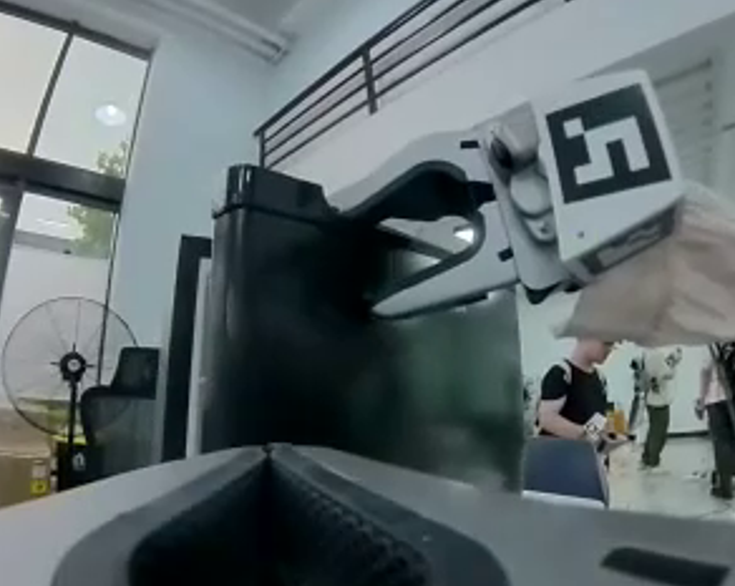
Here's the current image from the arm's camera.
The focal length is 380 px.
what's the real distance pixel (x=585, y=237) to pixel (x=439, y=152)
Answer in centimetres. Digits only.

11.4

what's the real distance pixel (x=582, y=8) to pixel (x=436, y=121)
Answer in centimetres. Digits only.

108.9

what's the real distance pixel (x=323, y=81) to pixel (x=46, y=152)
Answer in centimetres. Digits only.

277.3

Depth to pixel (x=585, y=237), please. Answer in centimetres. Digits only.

17.8

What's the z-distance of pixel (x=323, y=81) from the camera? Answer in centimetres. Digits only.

335.3

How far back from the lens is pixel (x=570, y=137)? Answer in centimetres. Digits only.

18.4

